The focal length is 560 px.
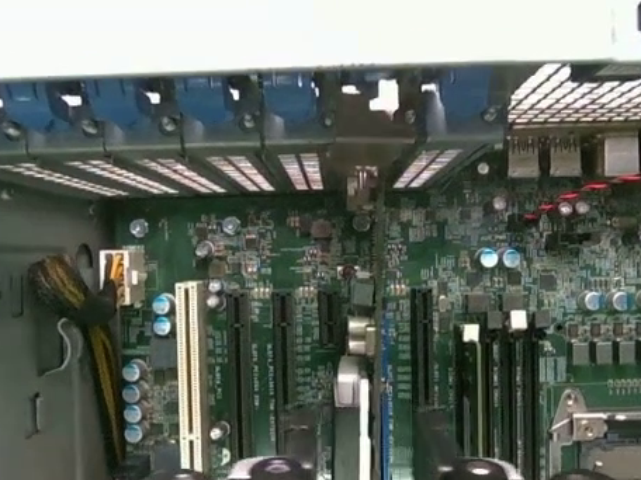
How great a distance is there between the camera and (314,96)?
13.3cm

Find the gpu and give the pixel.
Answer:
(350, 459)

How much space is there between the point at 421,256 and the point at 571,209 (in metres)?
0.07

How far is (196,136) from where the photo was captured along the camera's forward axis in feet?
0.47

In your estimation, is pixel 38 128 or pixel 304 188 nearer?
pixel 38 128

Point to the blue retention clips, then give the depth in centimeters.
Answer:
[139,104], 13.3 centimeters

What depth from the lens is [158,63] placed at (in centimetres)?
10.1

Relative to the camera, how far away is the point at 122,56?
0.10 metres

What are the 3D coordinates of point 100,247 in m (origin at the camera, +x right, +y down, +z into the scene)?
(-0.098, 0.004, 0.249)

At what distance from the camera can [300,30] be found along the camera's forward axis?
100 mm

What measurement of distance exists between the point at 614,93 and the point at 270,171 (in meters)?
0.11

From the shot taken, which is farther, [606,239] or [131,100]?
[606,239]

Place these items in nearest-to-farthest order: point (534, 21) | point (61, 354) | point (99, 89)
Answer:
point (534, 21), point (99, 89), point (61, 354)

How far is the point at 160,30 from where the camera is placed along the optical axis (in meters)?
0.10

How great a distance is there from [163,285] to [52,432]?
7.5 cm

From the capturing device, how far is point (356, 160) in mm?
165

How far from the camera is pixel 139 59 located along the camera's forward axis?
0.10 meters

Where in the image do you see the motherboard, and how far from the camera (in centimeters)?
[561, 270], 24.5 centimeters

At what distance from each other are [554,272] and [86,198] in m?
0.21

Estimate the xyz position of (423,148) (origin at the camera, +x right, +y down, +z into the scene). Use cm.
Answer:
(2.8, -2.5, 15.0)
